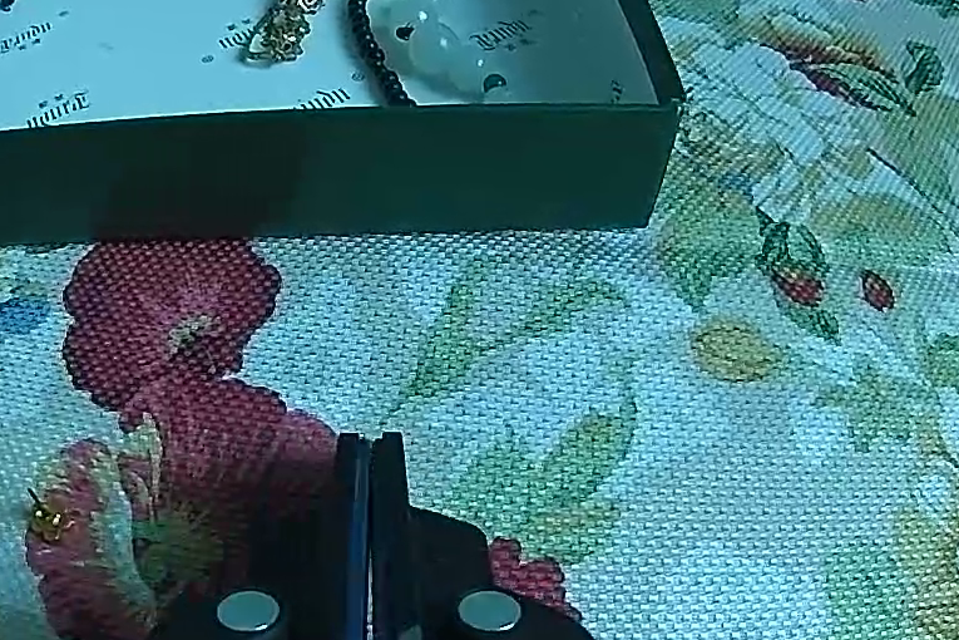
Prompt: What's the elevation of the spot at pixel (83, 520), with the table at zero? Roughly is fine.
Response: 0 inches

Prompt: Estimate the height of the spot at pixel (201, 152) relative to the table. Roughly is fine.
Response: 1 inch

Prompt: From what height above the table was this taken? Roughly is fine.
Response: 5 inches

